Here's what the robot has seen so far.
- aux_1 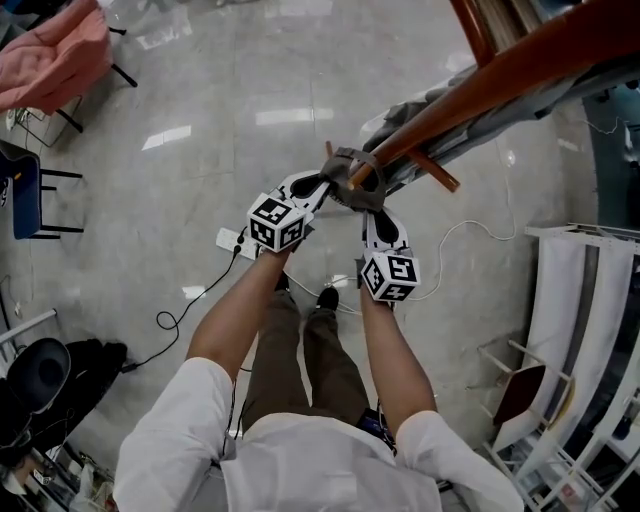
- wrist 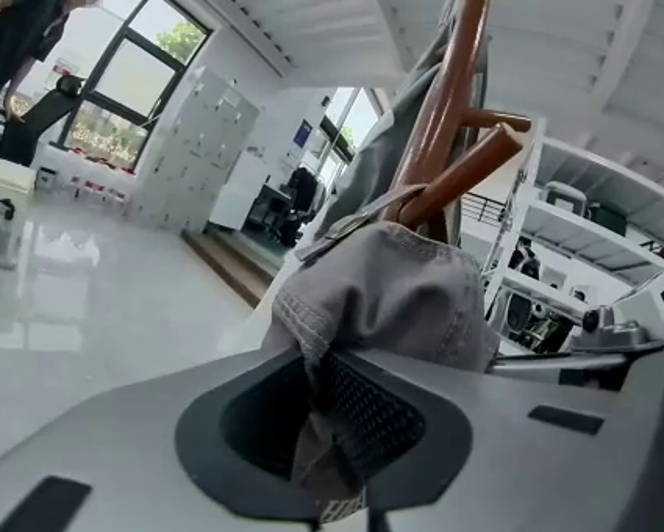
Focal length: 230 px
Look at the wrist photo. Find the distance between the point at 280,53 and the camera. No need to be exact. 250 cm
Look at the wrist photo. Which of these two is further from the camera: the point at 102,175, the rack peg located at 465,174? the point at 102,175
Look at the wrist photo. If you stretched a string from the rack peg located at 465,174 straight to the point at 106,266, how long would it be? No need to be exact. 190 cm
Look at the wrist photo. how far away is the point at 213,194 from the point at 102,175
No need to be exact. 127 cm
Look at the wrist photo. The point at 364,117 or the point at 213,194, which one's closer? the point at 213,194
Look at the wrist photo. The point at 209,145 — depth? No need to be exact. 222 cm
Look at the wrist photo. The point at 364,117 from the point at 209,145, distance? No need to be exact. 427 cm
